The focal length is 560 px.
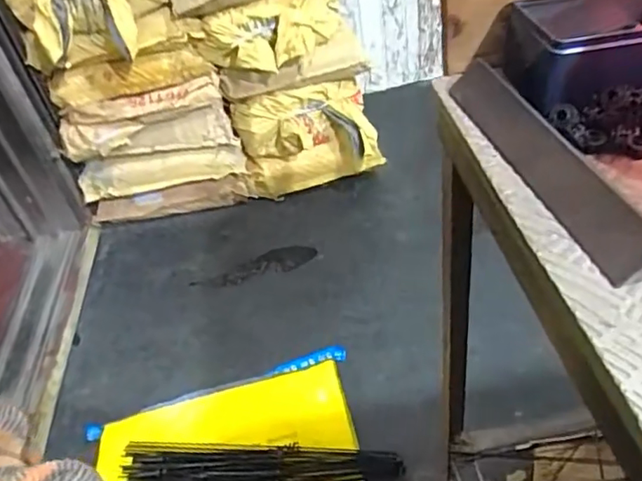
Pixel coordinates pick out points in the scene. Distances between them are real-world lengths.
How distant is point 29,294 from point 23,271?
92 millimetres

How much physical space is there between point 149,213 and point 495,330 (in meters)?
1.14

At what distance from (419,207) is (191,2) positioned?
0.81 metres

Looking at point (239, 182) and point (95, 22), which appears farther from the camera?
point (239, 182)

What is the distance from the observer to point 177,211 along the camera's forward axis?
71.71 inches

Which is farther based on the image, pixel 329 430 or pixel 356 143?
pixel 356 143

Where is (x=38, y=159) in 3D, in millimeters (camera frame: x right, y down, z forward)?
(-798, -230, 1640)

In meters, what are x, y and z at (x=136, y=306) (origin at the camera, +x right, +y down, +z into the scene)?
(-0.491, 0.177, 1.528)

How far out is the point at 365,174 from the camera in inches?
73.35

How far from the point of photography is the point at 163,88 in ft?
5.08

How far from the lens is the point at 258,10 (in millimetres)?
1507

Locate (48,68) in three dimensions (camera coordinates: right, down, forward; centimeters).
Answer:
(-70.7, -44.9, 150.3)

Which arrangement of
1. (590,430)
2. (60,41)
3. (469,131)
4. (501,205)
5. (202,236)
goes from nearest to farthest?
(501,205)
(469,131)
(590,430)
(60,41)
(202,236)

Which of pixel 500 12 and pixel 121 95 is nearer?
pixel 500 12

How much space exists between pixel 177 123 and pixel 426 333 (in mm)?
940

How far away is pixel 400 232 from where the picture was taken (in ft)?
5.33

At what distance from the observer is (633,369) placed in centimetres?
26.0

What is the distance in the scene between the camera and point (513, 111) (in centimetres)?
40.1

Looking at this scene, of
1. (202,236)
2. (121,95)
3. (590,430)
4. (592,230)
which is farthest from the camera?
(202,236)

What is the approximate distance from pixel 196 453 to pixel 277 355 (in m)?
0.28

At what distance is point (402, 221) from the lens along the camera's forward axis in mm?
1669

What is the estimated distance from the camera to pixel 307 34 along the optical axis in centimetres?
154.7

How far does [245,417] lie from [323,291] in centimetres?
35.0
